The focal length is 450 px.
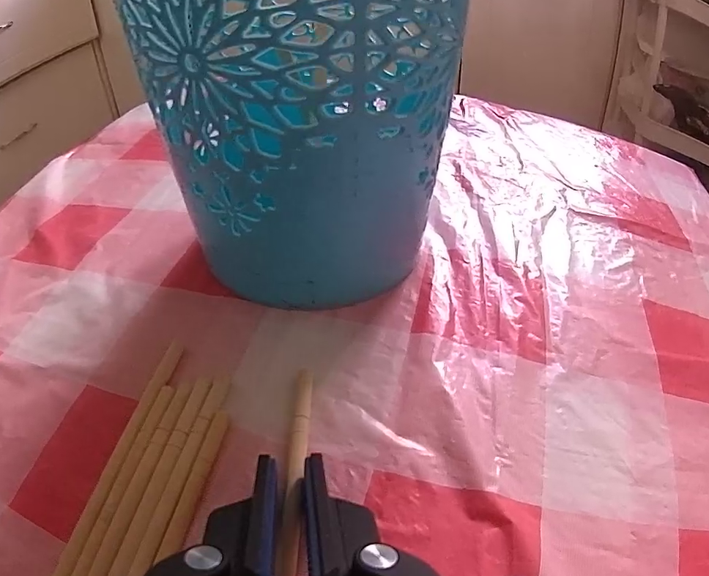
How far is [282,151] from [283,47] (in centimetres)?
3.2

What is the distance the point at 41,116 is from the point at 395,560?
144.2 centimetres

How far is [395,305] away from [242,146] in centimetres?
8.6

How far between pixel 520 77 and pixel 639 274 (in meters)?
0.941

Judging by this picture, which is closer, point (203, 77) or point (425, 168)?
point (203, 77)

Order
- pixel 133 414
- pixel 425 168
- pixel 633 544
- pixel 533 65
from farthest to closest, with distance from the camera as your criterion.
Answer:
pixel 533 65 > pixel 425 168 > pixel 133 414 > pixel 633 544

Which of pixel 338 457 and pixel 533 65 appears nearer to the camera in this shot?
pixel 338 457

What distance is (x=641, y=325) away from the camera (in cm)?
17.4

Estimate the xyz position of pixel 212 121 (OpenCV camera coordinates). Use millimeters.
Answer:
(-39, -50, 121)

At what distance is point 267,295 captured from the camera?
6.76 inches

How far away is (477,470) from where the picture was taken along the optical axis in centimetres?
12.5

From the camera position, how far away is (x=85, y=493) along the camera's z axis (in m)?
0.111

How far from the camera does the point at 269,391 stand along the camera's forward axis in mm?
146

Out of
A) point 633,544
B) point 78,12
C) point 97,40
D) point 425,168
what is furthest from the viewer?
point 97,40

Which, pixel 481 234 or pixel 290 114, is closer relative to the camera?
pixel 290 114

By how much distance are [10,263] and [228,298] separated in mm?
143

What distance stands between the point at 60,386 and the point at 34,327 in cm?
4.4

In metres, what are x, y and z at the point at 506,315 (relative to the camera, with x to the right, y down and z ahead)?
(0.062, 0.009, 0.175)

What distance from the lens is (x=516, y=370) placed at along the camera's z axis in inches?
6.07

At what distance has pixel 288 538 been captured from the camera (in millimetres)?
105

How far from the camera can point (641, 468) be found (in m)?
0.123

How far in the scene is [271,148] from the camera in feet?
0.410

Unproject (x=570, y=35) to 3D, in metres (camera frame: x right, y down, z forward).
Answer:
(0.508, -0.595, 0.833)
